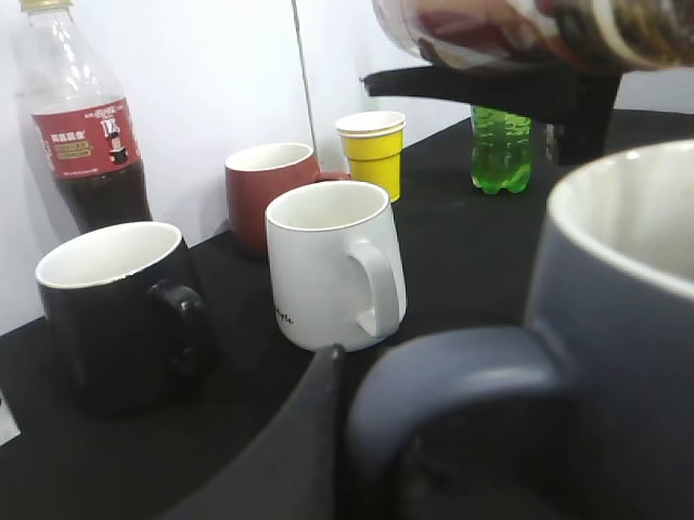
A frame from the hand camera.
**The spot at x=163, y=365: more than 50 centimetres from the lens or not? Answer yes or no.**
no

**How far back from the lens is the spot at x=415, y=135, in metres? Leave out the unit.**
0.749

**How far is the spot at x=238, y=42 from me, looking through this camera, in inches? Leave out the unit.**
20.5

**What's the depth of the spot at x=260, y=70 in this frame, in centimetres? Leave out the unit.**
54.6

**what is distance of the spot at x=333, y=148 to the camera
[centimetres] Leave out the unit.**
64.6

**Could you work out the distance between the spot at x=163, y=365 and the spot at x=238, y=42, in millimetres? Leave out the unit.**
342

